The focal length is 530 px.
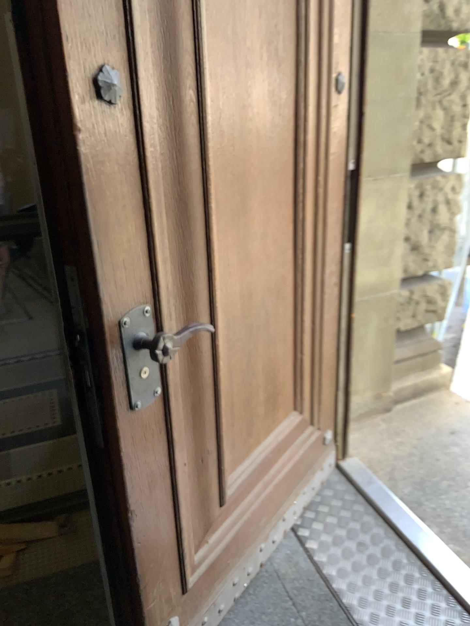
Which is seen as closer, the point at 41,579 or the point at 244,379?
the point at 244,379

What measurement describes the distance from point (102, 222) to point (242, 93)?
1.60ft

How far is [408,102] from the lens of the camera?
6.76 feet

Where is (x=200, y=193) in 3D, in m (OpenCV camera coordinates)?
(-0.07, -0.24, 1.07)

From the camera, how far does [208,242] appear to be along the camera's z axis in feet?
3.68

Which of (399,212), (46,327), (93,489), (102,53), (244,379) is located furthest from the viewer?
(46,327)

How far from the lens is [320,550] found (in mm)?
1843

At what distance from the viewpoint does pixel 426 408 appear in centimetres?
260

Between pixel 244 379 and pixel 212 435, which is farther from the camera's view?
pixel 244 379

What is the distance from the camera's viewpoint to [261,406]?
60.0 inches

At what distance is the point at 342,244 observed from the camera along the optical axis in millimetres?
1840

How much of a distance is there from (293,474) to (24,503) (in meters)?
1.10

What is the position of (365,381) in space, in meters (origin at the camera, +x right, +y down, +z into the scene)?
(0.59, 0.32, 2.44)

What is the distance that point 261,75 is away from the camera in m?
1.22

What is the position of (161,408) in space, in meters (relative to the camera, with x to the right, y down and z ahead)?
(-0.16, 0.21, 1.12)

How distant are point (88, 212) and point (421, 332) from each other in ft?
6.91

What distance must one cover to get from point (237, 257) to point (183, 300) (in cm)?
20

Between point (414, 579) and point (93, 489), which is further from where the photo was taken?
point (414, 579)

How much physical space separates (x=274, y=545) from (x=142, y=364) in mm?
1109

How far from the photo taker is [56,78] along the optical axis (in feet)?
2.64

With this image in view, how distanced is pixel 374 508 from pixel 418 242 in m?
1.17

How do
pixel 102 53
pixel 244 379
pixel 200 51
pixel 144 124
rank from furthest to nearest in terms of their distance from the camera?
pixel 244 379, pixel 200 51, pixel 144 124, pixel 102 53

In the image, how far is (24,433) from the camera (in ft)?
8.58
